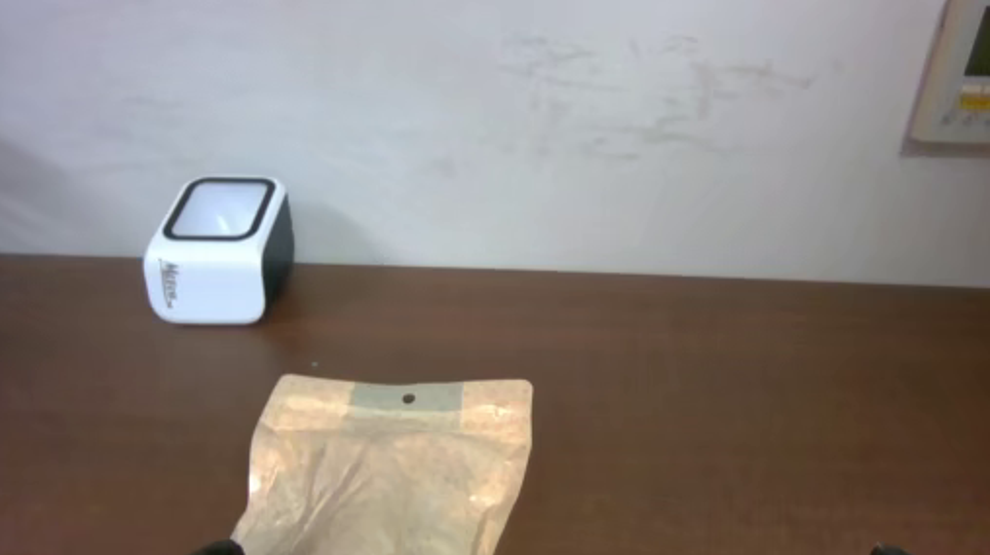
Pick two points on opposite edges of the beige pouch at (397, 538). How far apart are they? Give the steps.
Physical size ≈ 12.6 cm
Endpoints: (234, 535), (495, 541)
Size in pixels = √((495 - 234)² + (541 - 535)²) = 261 px
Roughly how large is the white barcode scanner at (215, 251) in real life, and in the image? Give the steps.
Physical size ≈ 11.8 cm
Endpoints: (147, 251), (293, 251)
Size in pixels = 293 - 147 = 146 px
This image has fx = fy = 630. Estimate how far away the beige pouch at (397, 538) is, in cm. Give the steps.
Depth = focal length × physical size / size in pixels = 630 × 12.6 / 261 = 30.4 cm
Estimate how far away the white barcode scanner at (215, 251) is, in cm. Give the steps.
Depth = focal length × physical size / size in pixels = 630 × 11.8 / 146 = 50.9 cm
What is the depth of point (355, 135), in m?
0.57
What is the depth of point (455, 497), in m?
0.31
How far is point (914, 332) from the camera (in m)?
0.55
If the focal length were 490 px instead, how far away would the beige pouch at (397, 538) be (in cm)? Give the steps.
Depth = focal length × physical size / size in pixels = 490 × 12.6 / 261 = 23.7 cm
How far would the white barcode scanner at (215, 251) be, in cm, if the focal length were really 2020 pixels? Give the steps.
Depth = focal length × physical size / size in pixels = 2020 × 11.8 / 146 = 163.3 cm
